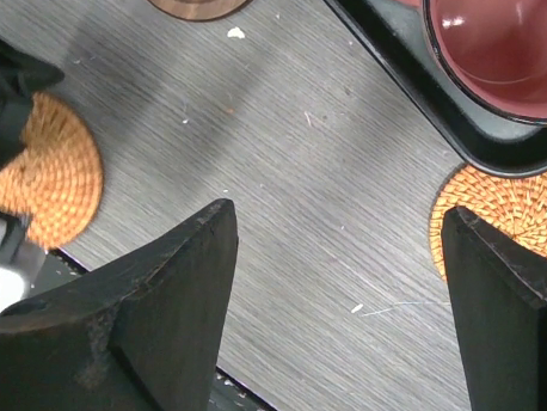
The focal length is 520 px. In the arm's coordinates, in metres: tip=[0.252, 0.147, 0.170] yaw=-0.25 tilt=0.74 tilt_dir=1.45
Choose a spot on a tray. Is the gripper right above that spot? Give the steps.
Tray: at (391, 37)
Going straight down, the gripper lands at: (373, 142)
Error right in the image ~ 0.010 m
Error up in the image ~ 0.060 m
Image right, in the arm's axes = (cos(yaw), sin(yaw)) = (cos(-0.25), sin(-0.25)) = (0.969, -0.247)
Image up, in the arm's axes = (-sin(yaw), cos(yaw)) = (0.247, 0.969)
Move = error right * image right + error up * image up = 0.010 * (0.969, -0.247) + 0.060 * (0.247, 0.969) = (0.025, 0.056) m
New position = tip + move = (0.252, 0.147) + (0.025, 0.056) = (0.277, 0.203) m
Distance to move = sqrt(0.025**2 + 0.056**2) = 0.061 m
Lined up (within 0.02 m)? 0.061 >= 0.02, so no
